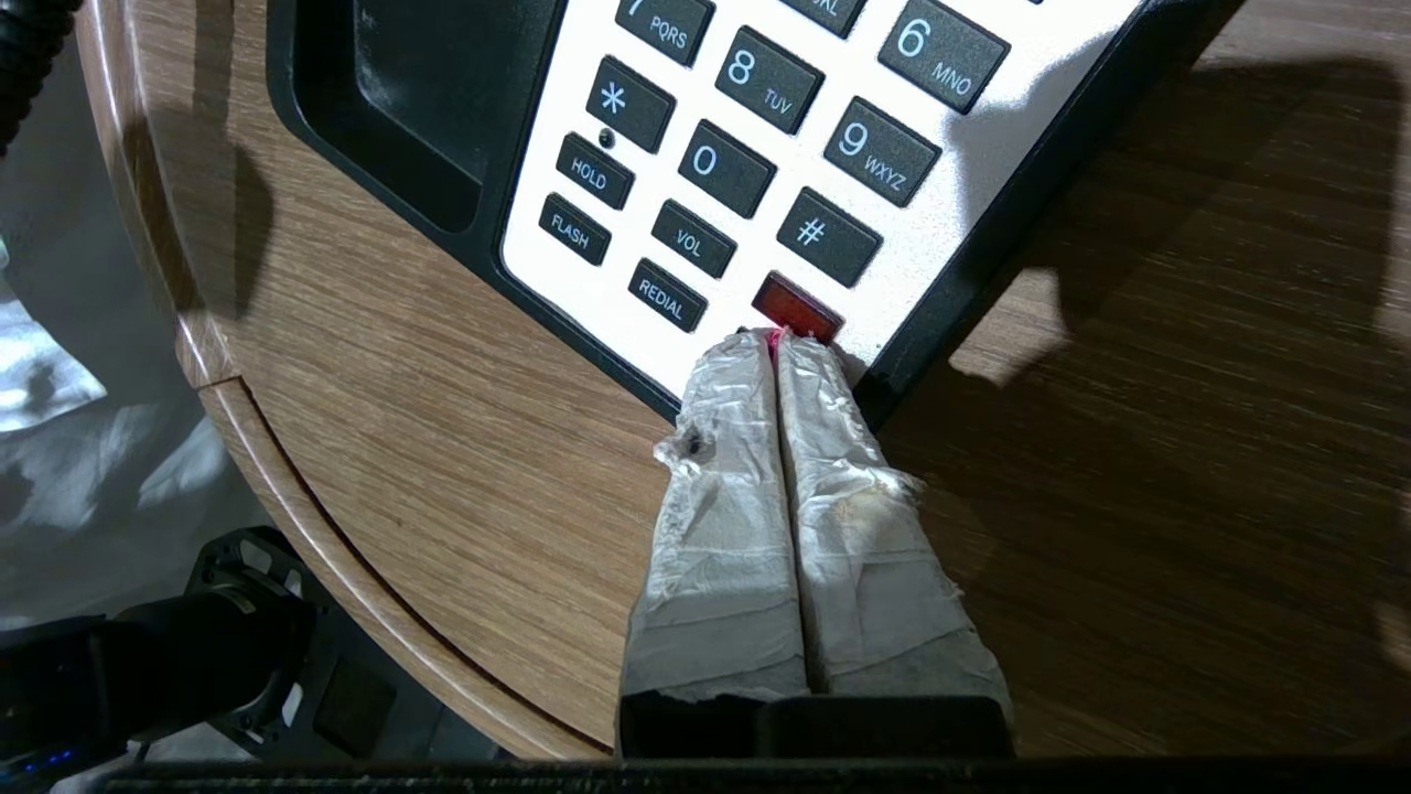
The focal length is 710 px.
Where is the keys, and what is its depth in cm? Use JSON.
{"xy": [728, 165], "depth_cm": 11.1}
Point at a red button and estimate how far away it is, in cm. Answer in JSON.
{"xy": [795, 307], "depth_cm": 11.6}
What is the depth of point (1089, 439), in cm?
12.7
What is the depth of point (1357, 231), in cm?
10.1
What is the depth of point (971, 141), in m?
0.10
